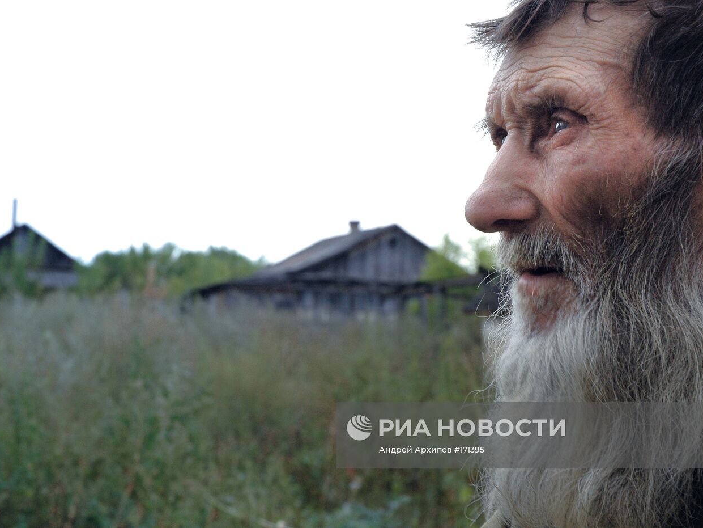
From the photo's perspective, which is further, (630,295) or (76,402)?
(76,402)

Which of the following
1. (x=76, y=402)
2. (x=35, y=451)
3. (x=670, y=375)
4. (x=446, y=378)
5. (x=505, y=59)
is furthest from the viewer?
(x=446, y=378)

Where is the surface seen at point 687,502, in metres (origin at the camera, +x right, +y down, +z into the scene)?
(0.59, 0.42, 1.19)

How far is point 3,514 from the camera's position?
4463 mm

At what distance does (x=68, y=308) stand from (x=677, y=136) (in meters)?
11.2

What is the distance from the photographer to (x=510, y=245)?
1.41 m

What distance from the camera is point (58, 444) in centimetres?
475

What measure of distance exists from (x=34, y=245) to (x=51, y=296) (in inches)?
238

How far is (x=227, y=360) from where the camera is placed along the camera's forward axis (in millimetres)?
7917

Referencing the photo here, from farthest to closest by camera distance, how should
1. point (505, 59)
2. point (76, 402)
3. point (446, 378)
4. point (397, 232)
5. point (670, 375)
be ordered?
point (397, 232), point (446, 378), point (76, 402), point (505, 59), point (670, 375)

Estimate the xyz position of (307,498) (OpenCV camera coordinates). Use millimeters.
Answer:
(-395, 2115, 5985)

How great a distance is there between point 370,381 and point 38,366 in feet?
11.9

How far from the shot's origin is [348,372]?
796 centimetres

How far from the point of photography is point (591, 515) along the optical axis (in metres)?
1.25

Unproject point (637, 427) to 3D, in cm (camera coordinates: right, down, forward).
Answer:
(54, 31, 126)

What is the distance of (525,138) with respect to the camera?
1403mm

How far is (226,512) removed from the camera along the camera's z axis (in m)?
4.69

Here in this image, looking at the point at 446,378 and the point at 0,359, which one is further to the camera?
the point at 446,378

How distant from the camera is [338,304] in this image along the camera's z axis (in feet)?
57.8

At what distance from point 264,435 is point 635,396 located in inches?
237

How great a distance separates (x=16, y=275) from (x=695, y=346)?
58.4 feet

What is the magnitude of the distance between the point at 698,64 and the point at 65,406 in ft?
17.2
